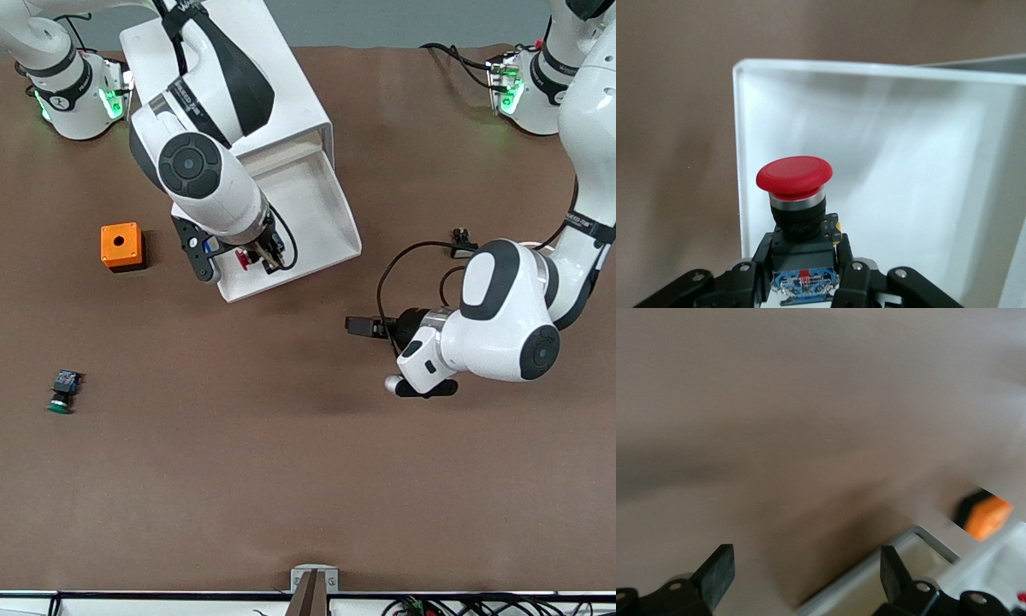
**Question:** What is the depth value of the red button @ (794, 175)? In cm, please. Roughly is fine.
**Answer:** 12 centimeters

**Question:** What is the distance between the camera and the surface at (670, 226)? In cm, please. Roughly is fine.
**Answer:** 36 centimeters

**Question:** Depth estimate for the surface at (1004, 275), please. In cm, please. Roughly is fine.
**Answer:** 24 centimeters

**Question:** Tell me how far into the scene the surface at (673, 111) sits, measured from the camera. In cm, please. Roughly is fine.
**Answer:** 31 centimeters

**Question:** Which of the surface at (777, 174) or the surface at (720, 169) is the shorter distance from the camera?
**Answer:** the surface at (777, 174)

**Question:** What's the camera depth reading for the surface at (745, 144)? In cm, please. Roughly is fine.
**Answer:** 18 centimeters

